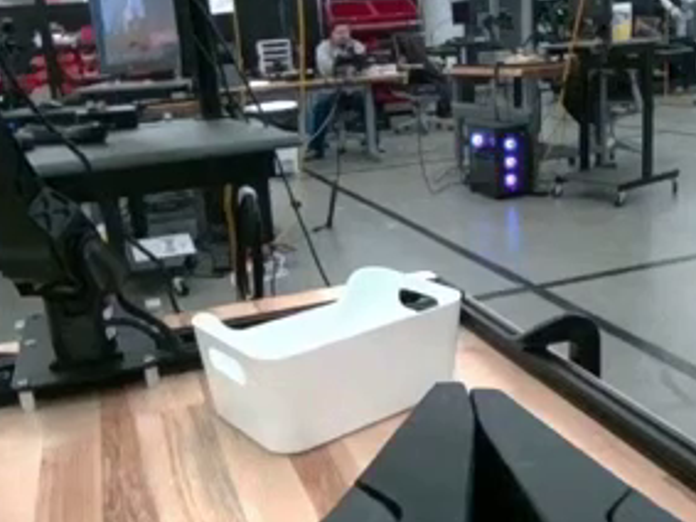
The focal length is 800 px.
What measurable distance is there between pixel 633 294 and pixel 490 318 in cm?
274.1

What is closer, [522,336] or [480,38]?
[522,336]

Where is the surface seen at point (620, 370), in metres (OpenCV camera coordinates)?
(0.924, 0.370, 2.622)

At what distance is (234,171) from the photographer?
126.5cm

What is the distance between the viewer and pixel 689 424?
88.28 inches

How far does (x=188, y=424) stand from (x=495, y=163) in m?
4.82

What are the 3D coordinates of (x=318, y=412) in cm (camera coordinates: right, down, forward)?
(-2.1, 11.2, 58.6)

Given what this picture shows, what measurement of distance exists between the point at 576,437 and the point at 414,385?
0.13 meters

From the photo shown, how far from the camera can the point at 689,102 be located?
6.80 meters

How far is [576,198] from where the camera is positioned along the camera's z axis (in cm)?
500.0

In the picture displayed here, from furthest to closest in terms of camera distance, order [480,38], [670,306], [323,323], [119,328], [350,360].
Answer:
[480,38] > [670,306] > [119,328] > [323,323] > [350,360]

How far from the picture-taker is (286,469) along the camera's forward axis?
0.57 meters

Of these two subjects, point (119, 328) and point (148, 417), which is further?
point (119, 328)

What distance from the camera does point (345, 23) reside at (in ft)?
18.27

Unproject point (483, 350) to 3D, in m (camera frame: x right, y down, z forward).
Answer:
(0.128, 0.085, 0.741)

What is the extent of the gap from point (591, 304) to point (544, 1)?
292.6cm

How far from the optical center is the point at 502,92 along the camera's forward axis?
217.78 inches

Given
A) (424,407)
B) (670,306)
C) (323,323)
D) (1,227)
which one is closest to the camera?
(424,407)

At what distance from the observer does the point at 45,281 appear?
70.3cm

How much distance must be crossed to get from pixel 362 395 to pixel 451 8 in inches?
211.68

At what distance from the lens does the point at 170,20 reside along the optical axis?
1.12 metres

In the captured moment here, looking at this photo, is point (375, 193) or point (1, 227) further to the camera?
point (375, 193)

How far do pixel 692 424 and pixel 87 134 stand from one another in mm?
1815
